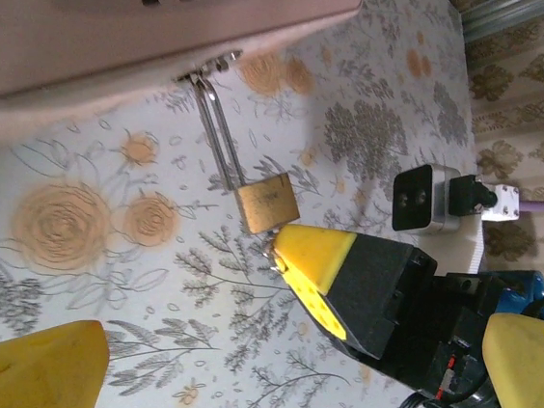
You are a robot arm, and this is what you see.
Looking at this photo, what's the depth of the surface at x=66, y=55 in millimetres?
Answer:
101
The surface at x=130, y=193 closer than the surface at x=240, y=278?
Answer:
Yes
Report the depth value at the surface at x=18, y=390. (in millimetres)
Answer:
69
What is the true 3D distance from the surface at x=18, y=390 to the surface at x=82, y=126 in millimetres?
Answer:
144
